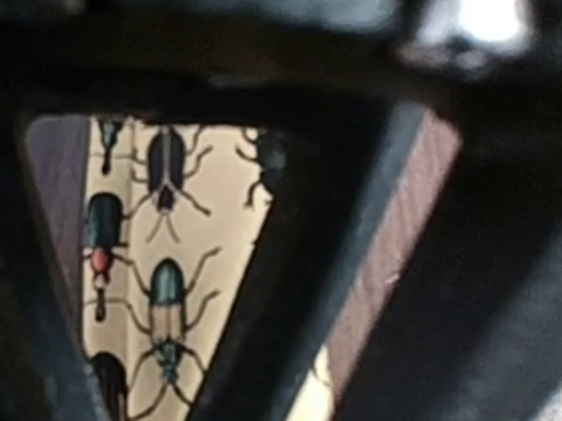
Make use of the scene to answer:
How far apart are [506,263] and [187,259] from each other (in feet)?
0.30

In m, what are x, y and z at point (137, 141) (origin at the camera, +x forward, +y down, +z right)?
(0.146, -0.015, -0.031)

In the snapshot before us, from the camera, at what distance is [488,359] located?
41 mm

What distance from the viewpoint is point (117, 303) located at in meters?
0.12

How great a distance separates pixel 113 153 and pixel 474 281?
116mm

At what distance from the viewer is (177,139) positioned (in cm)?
14.4

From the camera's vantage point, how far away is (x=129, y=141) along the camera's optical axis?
146mm

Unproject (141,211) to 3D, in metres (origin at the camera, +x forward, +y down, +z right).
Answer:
(0.135, 0.000, -0.028)

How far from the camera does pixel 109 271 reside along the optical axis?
12.8cm

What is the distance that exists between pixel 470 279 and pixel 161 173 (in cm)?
10.6

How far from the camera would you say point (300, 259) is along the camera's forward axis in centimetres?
7.5

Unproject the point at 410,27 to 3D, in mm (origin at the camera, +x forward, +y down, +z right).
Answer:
(34, -9, 7)

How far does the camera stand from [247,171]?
138mm

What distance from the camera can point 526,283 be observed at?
40 mm

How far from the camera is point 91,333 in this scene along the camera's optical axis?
12.3 cm
